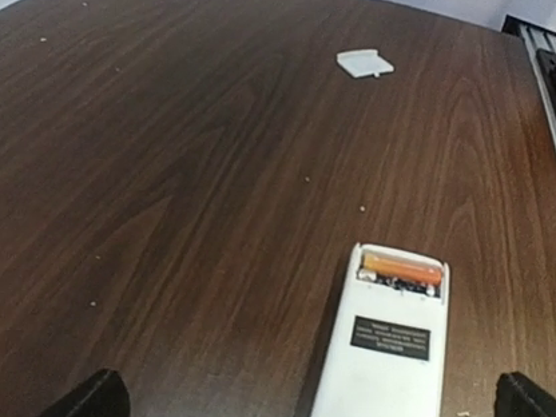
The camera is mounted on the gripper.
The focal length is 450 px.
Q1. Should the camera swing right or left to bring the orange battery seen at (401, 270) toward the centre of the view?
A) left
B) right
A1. B

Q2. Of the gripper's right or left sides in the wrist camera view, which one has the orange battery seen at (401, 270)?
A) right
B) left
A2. A

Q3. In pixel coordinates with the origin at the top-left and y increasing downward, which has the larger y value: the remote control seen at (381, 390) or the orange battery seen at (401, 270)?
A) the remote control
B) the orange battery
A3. A

